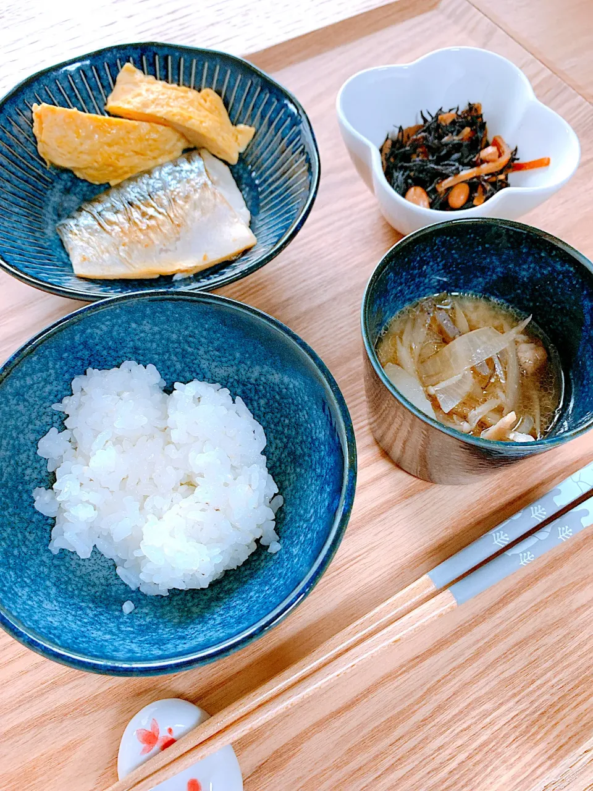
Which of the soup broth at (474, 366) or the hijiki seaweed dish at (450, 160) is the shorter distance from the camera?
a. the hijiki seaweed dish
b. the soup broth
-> b
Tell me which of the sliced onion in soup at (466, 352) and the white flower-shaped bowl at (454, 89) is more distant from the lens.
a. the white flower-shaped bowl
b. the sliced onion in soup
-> a
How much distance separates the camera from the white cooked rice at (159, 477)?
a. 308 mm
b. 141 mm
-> a
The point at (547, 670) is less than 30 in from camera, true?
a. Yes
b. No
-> a
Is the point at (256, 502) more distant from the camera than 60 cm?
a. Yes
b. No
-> b
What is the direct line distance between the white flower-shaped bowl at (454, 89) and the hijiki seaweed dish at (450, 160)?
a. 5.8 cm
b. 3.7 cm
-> b
